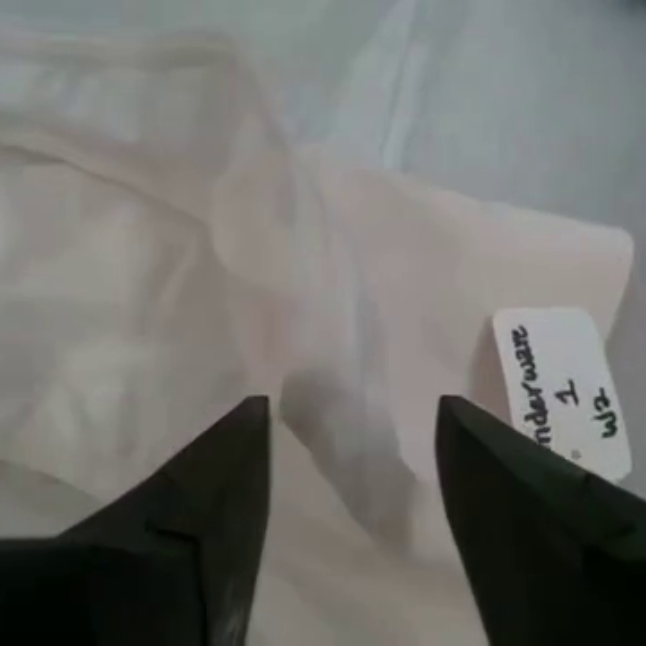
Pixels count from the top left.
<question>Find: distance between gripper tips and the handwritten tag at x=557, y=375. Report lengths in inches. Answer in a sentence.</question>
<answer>The separation between the fingertips and the handwritten tag at x=557, y=375 measures 3.4 in.</answer>
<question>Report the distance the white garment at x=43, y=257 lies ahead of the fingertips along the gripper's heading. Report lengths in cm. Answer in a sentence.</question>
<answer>The forward distance from the fingertips along the gripper's pointing direction to the white garment at x=43, y=257 is 4.9 cm.</answer>
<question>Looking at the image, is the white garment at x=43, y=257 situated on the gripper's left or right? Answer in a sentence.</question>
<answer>In the photo, the white garment at x=43, y=257 is found to the left of the gripper.</answer>
